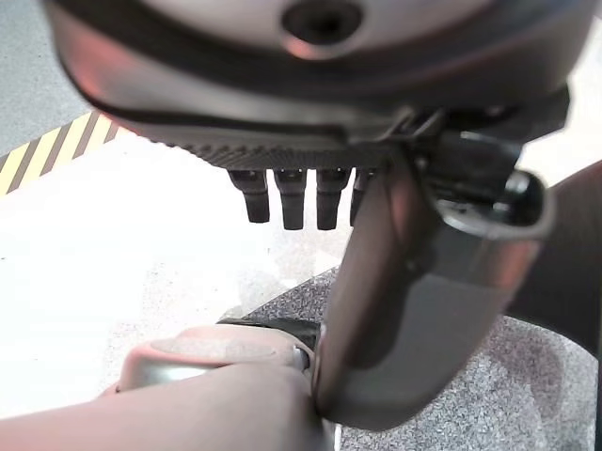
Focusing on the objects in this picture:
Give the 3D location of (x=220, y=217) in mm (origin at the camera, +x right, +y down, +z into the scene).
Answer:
(-174, -37, 532)

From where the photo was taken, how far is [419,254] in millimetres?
59

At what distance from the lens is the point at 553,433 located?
1.599 feet

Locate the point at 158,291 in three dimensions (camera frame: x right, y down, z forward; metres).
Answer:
(-0.265, 0.093, 0.490)

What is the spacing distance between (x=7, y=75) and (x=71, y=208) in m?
0.35

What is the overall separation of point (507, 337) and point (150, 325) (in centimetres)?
63.0

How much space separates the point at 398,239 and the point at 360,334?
1.32 inches

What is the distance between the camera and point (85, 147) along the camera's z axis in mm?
556

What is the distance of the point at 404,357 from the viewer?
7.9 cm

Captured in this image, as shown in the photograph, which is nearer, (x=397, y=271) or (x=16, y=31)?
(x=397, y=271)

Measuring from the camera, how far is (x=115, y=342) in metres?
0.46

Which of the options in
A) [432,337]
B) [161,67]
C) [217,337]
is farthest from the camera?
[217,337]

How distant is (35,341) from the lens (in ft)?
1.49

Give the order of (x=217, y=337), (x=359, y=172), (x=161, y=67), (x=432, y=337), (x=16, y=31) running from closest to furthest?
(x=161, y=67), (x=432, y=337), (x=359, y=172), (x=217, y=337), (x=16, y=31)

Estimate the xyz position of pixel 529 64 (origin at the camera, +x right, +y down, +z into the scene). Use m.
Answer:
(0.037, -0.030, 0.049)

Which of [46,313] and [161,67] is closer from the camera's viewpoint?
[161,67]

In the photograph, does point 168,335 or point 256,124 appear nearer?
point 256,124

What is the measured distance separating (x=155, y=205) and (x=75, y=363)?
28.2 centimetres

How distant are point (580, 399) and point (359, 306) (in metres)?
0.69

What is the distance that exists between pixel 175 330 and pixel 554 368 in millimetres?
674

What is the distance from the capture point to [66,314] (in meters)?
0.47

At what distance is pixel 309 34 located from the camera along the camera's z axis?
1.83 inches

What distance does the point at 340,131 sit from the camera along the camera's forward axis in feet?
0.20
